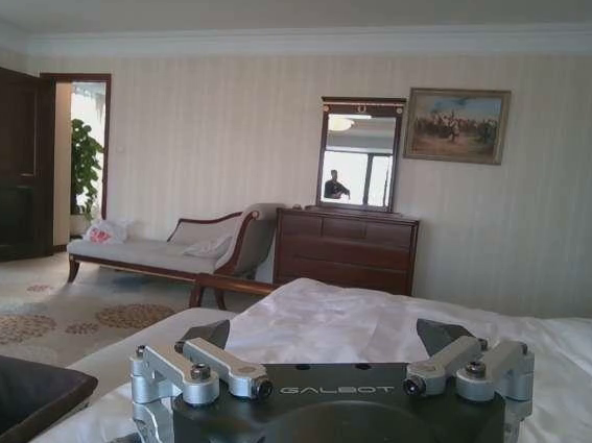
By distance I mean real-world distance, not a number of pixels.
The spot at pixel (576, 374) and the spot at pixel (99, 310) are 121.3 inches apart.
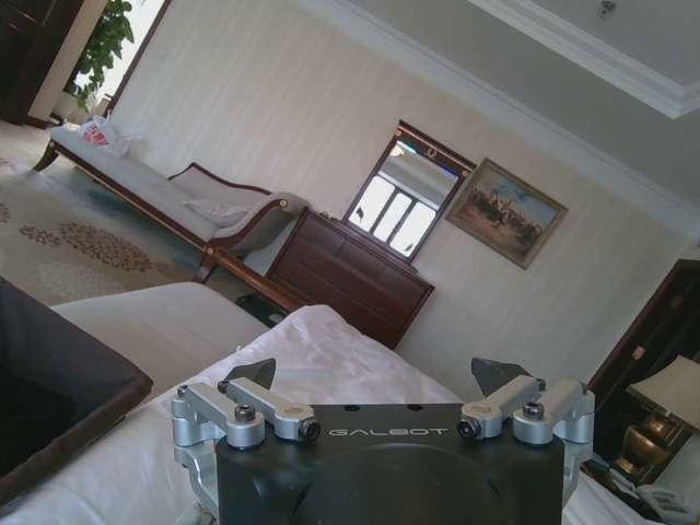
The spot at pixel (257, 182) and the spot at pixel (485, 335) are 94.5 inches apart.
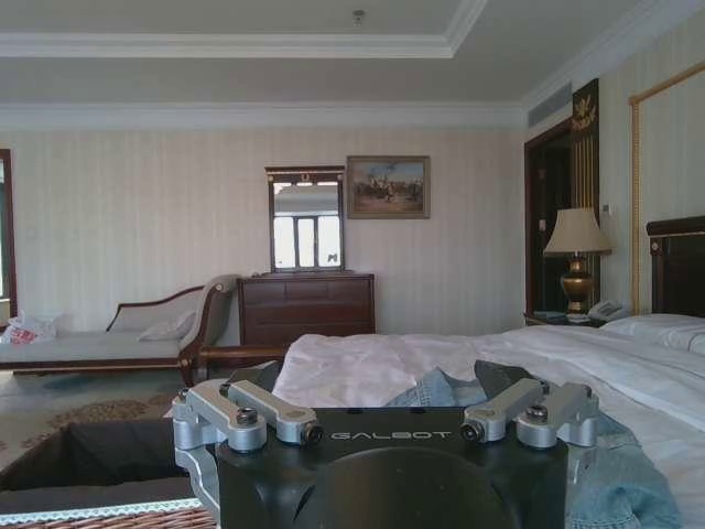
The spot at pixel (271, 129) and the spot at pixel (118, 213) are 64.4 inches apart.
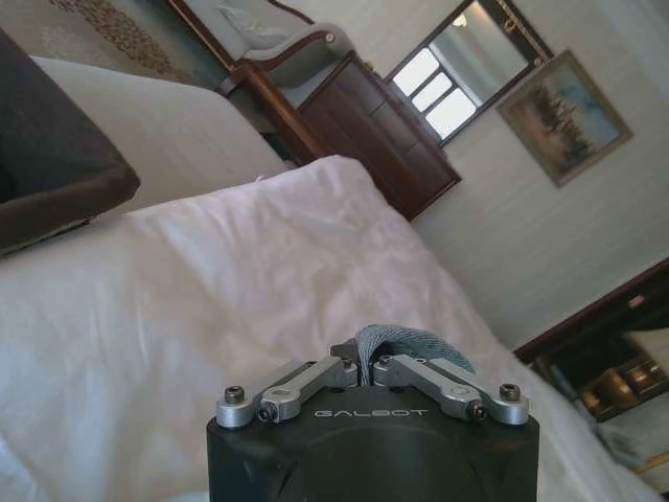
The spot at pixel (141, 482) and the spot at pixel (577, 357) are 151.8 inches apart.
